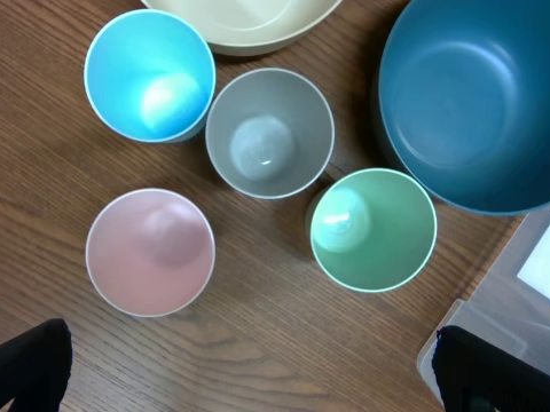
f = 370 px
**Question:** One person says the light blue cup at (x=148, y=68) is left of the green cup at (x=370, y=219) in the camera view; another says right. Which word did the correct person use: left or right?
A: left
B: right
**Answer:** A

**Question:** If a bug swapped left and right in a detector, which object would it wrongly call the right one, the pink cup at (x=151, y=251) or the green cup at (x=370, y=219)?
A: the green cup
B: the pink cup
**Answer:** B

**Question:** To move the light blue cup at (x=148, y=68) closer to the middle of the picture, which way would it have to go, left or right?
A: right
B: left
**Answer:** A

